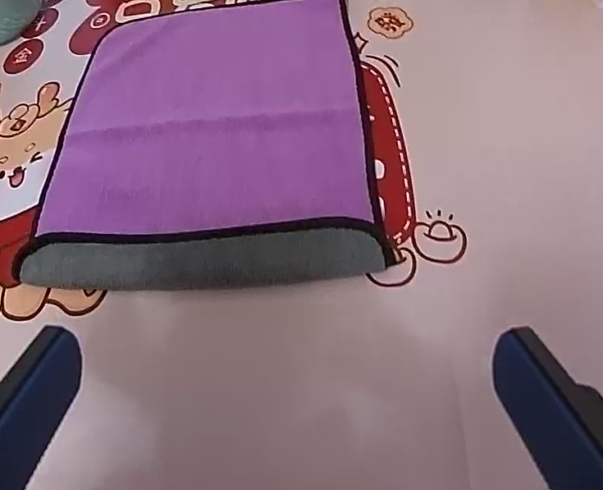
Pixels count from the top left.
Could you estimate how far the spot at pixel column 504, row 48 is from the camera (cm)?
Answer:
48 cm from the camera.
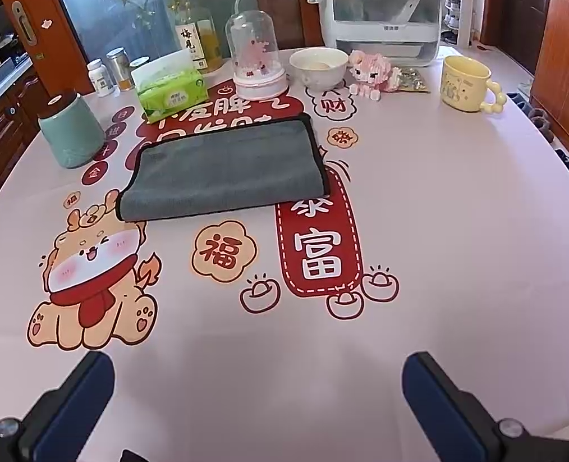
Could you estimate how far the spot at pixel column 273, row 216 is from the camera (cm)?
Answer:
44 cm from the camera.
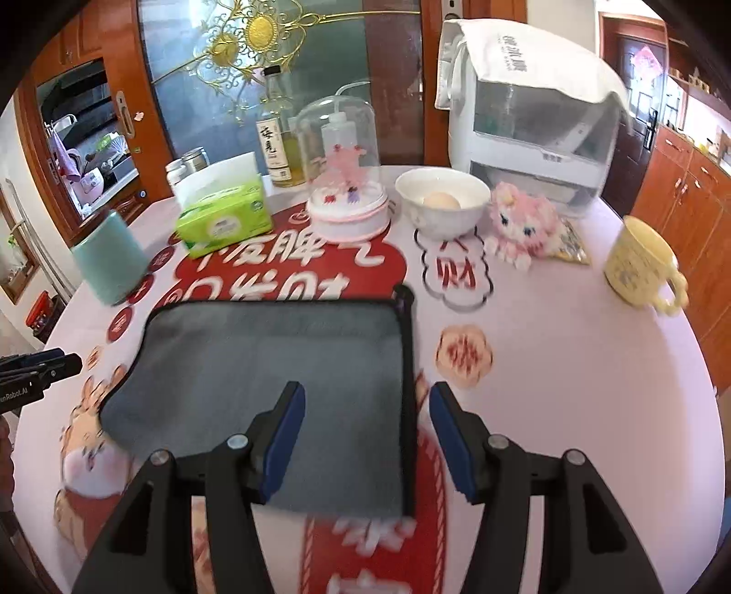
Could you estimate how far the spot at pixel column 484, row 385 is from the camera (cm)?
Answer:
21 cm from the camera.
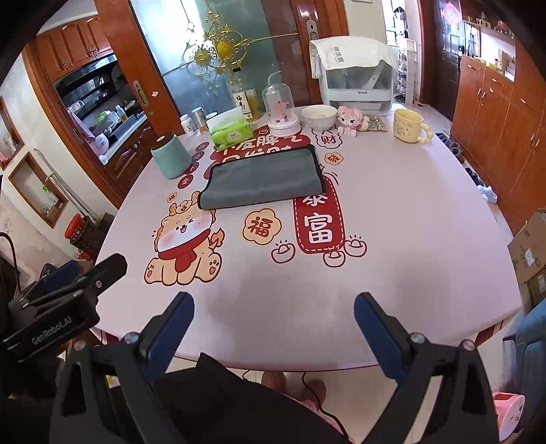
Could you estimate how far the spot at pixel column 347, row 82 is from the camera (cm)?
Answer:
52 cm from the camera.
